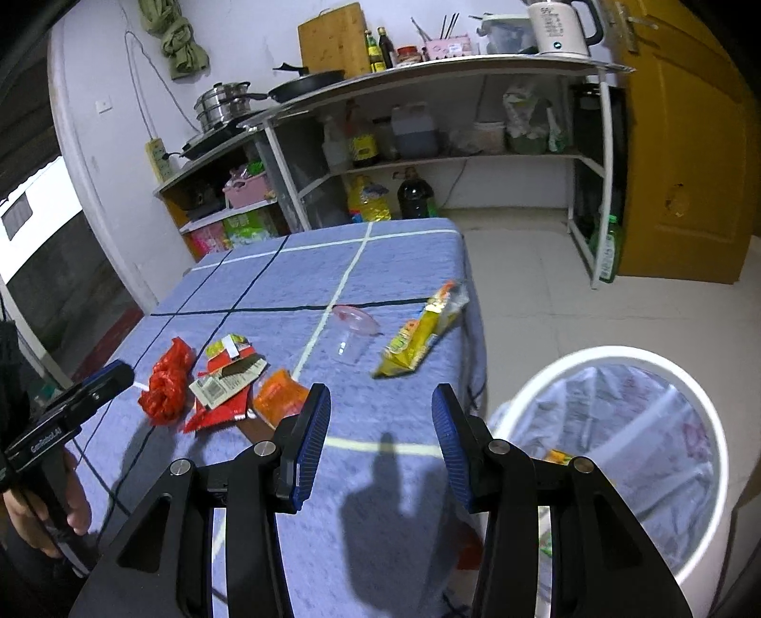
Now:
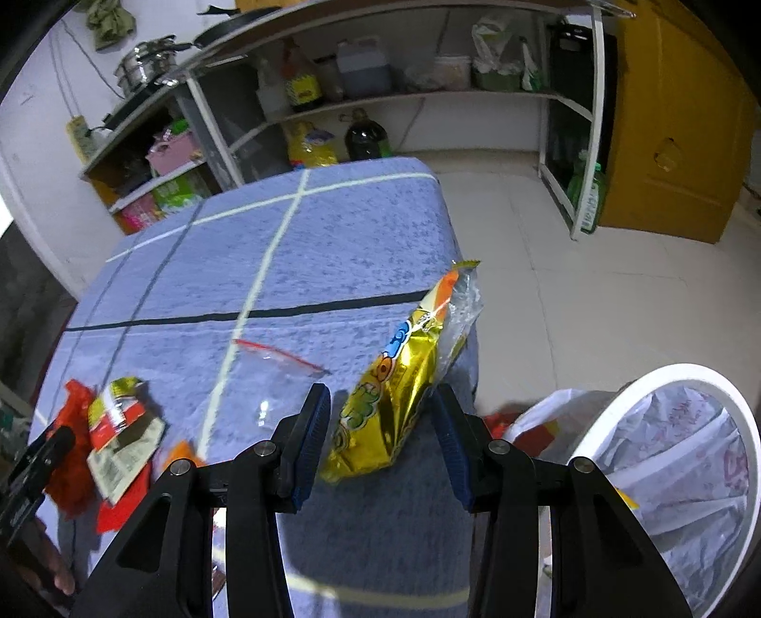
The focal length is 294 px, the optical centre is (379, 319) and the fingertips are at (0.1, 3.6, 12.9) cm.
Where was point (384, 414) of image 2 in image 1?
[410, 343]
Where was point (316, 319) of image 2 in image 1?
[376, 309]
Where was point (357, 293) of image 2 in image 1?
[401, 297]
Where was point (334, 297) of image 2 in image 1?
[387, 299]
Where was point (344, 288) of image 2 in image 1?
[394, 294]
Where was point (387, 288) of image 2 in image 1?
[419, 295]
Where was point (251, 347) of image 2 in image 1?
[334, 322]
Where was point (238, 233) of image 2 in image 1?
[321, 260]
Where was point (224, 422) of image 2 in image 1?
[313, 360]
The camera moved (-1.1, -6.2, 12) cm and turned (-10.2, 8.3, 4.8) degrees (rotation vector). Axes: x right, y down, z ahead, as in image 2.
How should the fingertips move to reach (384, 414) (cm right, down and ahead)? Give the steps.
Same point in image 1: (410, 343)
Lens distortion: small
With the camera's turn undone = (410, 343) rotated by (10.2, -8.3, -4.8) degrees = (367, 290)
Disparity in y = 290 − 414 = -124 px
Pixels from centre = 290 − 319 = -29 px
Depth = (focal length × move down − pixels from centre × move ahead) ÷ disparity = (294 × (-6.2) − (-29) × 12) ÷ (-124) = (-1822.8 − (-348)) ÷ (-124) = -1474.8 ÷ (-124) = 11.9 cm
Right of the camera ≈ 0.2 cm
Down from the camera ≈ 4.0 cm
From the fingertips = (right, down, depth) − fingertips = (0.2, 4.0, 11.9) − (0.1, 3.6, 12.9) = (0.1, 0.4, -1.0) cm
Between the fingers? yes
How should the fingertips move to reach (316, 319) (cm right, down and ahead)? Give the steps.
Same point in image 1: (376, 309)
Lens distortion: small
With the camera's turn undone = (376, 309) rotated by (10.2, -8.3, -4.8) degrees = (329, 257)
Disparity in y = 257 − 319 = -62 px
Pixels from centre = 257 − 319 = -62 px
Depth = (focal length × move down − pixels from centre × move ahead) ÷ disparity = (294 × (-6.2) − (-62) × 12) ÷ (-62) = (-1822.8 − (-744)) ÷ (-62) = -1078.8 ÷ (-62) = 17.4 cm
Right of the camera = (x − centre x) × depth ÷ focal length = (316 − 379) × 17.4 ÷ 294 = -3.7 cm
Down from the camera = (y − centre y) × depth ÷ focal length = (319 − 319) × 17.4 ÷ 294 = 0.0 cm
From the fingertips = (right, down, depth) − fingertips = (-3.7, 0.0, 17.4) − (0.1, 3.6, 12.9) = (-3.8, -3.6, 4.5) cm
Between the fingers? no
